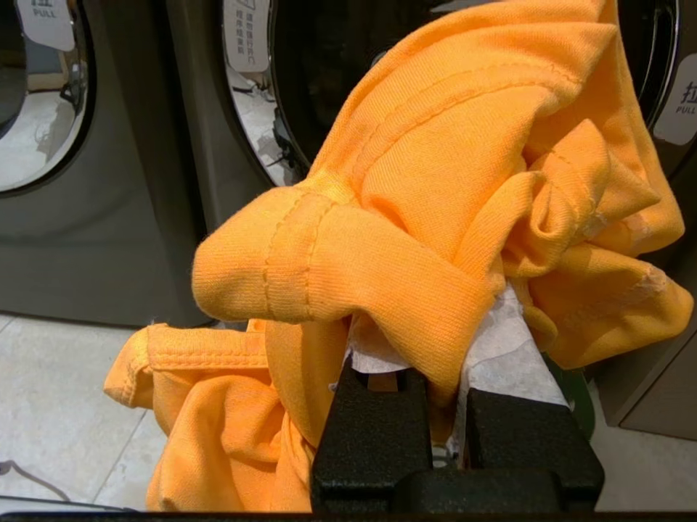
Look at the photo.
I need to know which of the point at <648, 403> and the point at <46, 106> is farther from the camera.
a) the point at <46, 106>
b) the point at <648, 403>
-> b
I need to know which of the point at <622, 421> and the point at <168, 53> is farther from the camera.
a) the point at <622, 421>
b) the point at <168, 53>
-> a
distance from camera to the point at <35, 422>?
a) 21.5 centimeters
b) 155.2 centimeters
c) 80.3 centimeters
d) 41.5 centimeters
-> c
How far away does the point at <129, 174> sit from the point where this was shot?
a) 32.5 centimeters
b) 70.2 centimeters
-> b
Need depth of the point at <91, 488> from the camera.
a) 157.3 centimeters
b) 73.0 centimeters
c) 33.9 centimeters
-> b
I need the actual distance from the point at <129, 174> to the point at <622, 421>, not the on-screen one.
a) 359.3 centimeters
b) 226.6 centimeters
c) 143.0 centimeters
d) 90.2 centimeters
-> d
